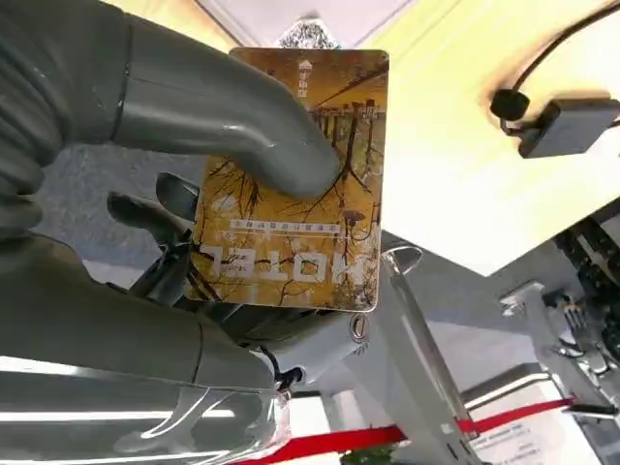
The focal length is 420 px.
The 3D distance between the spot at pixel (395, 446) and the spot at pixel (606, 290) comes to 1.20 m.
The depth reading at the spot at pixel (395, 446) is 1.26 m.
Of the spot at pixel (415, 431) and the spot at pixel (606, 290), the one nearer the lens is the spot at pixel (415, 431).
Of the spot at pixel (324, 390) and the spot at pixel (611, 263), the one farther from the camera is the spot at pixel (324, 390).
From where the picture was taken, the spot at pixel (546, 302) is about 3.26 m away.
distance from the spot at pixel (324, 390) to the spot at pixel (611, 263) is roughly 2.86 m
